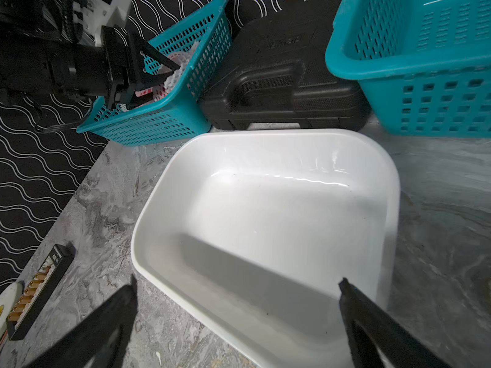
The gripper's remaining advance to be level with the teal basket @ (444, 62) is 6 cm.
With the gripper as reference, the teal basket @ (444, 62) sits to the right.
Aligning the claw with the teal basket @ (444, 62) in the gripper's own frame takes 11 cm right and 9 cm up.
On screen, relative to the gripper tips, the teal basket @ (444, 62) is higher.
